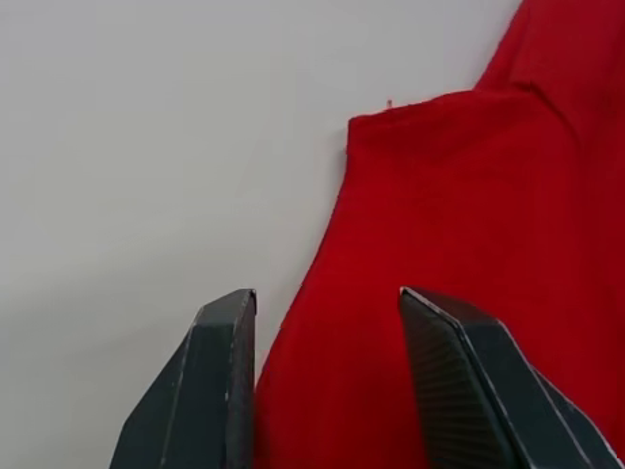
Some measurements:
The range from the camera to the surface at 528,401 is 6.4 cm.
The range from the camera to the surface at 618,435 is 10.1 cm.
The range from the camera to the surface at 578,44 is 16.2 cm.
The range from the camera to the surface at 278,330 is 10.7 cm.
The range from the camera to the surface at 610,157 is 14.4 cm.
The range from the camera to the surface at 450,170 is 13.5 cm.
